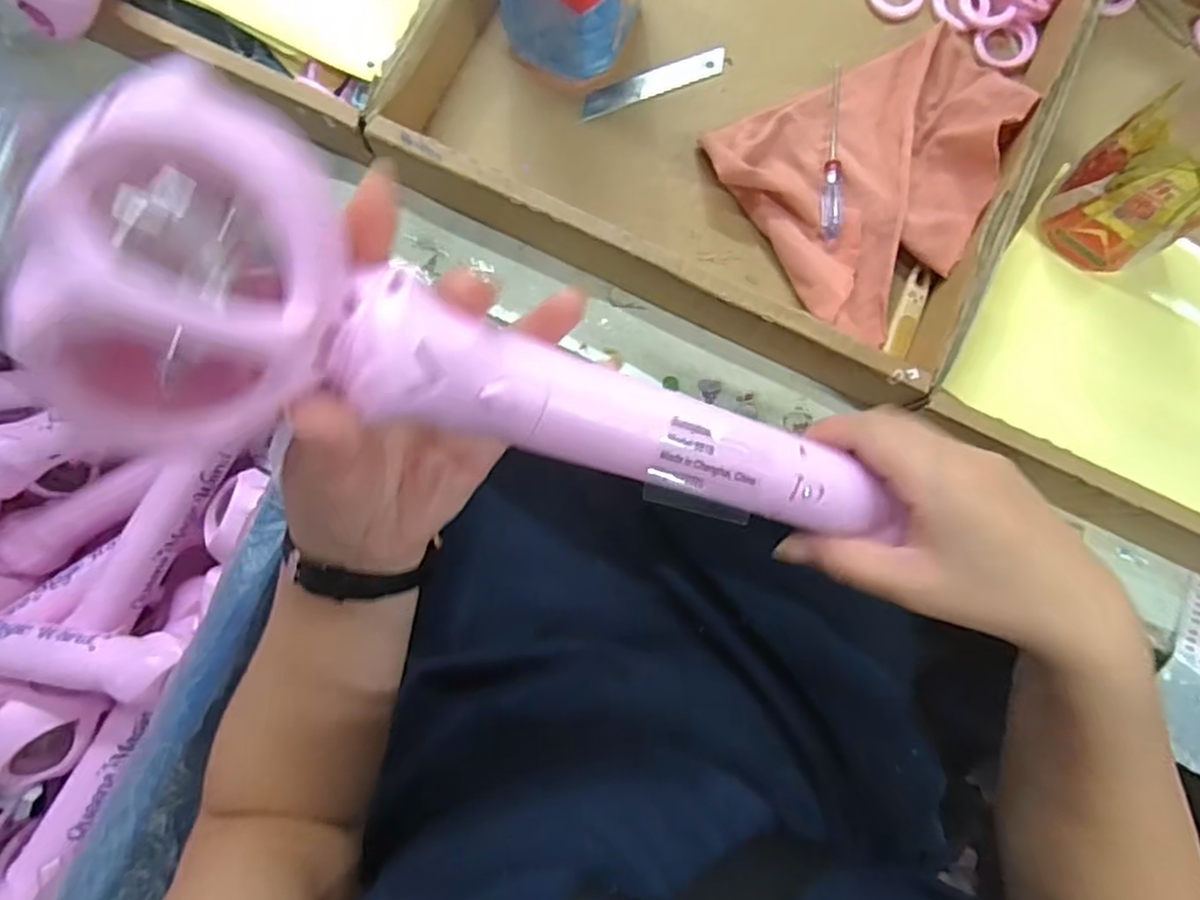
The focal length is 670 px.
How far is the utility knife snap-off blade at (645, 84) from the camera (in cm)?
43.9
